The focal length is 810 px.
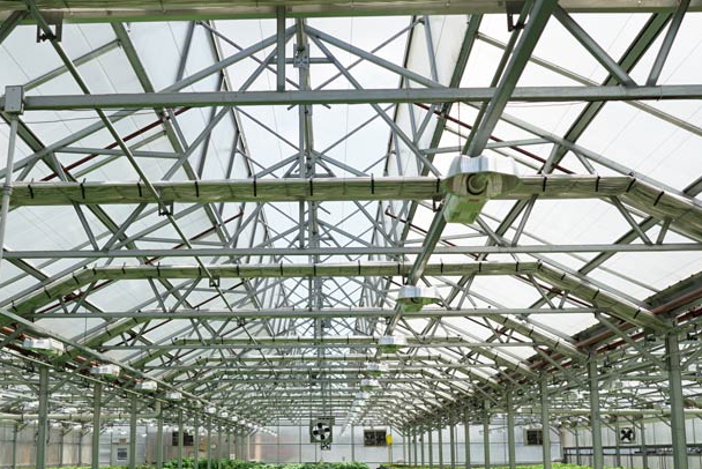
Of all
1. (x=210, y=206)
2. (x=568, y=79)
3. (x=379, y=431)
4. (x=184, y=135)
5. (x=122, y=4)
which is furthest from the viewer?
(x=379, y=431)

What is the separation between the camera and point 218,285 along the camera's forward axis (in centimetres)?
1573

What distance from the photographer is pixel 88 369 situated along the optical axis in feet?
73.8

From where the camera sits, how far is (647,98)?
708 cm

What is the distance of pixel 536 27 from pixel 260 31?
5.92m

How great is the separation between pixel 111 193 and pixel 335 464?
36.1m

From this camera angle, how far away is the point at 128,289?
18893mm

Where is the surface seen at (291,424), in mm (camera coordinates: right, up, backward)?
(-4807, -15132, -63899)

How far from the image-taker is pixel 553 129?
1109cm

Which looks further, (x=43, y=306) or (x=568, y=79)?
(x=43, y=306)

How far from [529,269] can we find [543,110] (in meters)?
5.05

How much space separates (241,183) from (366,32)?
9.01ft

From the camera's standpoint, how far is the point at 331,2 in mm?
6660

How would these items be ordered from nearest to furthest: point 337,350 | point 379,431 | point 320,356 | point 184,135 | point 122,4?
point 122,4, point 184,135, point 320,356, point 337,350, point 379,431

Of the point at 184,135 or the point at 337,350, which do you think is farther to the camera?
the point at 337,350

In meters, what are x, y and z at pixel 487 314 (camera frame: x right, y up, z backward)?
(2.65, -1.59, -16.23)

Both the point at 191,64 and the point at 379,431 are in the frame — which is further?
the point at 379,431

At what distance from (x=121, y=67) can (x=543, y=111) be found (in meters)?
5.37

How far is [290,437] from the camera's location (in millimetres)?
65128

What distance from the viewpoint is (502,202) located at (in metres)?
14.1

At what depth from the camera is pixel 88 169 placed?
466 inches

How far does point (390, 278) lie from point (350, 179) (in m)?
8.07

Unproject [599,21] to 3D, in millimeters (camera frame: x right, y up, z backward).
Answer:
(2579, 2219, -8922)
